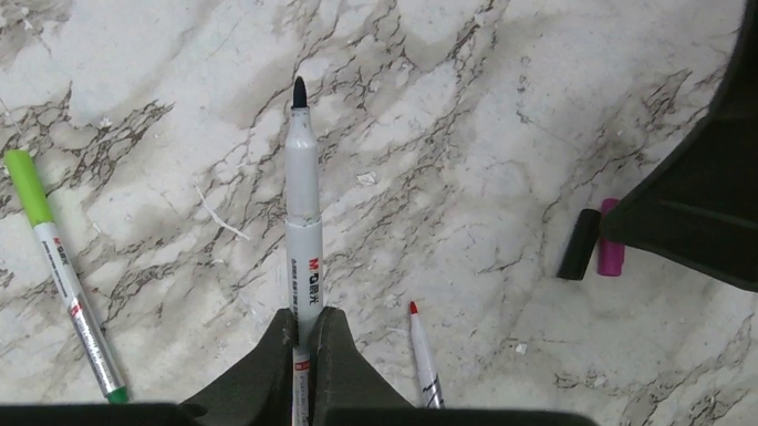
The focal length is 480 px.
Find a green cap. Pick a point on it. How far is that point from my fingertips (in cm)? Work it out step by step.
Where the fingertips would meet: pixel (309, 320), depth ≈ 14.9 cm
Green cap: pixel (17, 159), depth ≈ 24.3 cm
Ahead = object depth − fingertip depth = 24.3 − 14.9 = 9.4 cm
Right of the fingertips ≈ -15.4 cm
Down from the fingertips ≈ -7.0 cm
Total distance = √(ahead² + right² + down²) = √(9.4² + (-15.4)² + (-7.0)²) = 19.4 cm
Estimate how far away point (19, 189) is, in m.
0.241
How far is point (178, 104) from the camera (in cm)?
26.6
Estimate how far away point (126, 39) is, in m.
0.270
